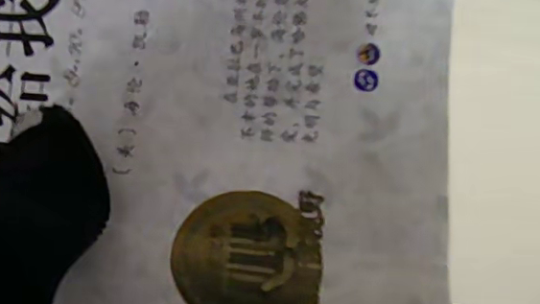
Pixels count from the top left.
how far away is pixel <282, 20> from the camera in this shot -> 4.2in
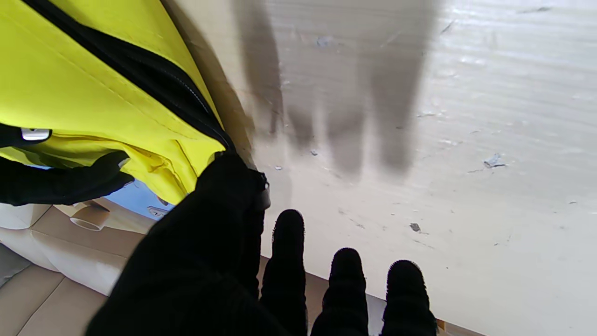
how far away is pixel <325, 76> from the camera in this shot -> 5.5in
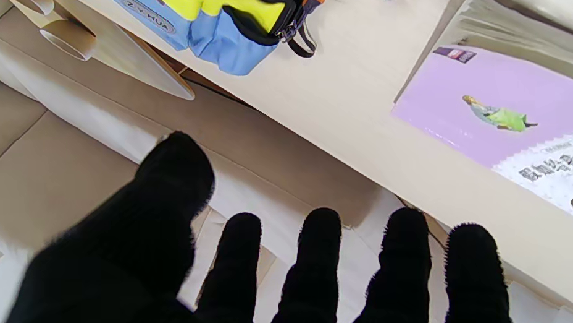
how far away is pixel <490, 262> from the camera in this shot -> 4.3in
